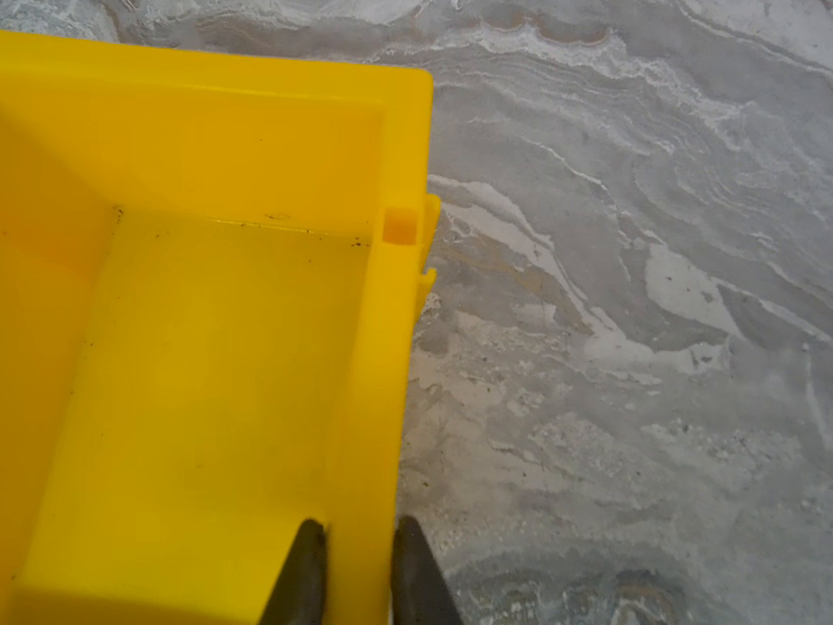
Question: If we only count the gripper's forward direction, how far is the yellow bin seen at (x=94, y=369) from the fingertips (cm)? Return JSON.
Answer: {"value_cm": 7.1}

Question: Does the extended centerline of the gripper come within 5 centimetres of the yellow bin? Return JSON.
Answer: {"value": false}

